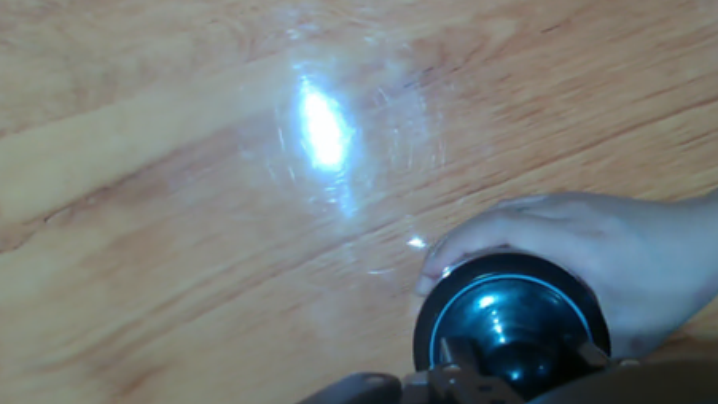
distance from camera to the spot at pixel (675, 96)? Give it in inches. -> 13.5
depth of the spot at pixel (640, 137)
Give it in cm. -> 34.5
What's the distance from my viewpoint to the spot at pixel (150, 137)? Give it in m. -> 0.367
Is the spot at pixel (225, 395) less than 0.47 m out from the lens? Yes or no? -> Yes
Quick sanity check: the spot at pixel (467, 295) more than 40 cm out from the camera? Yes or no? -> No
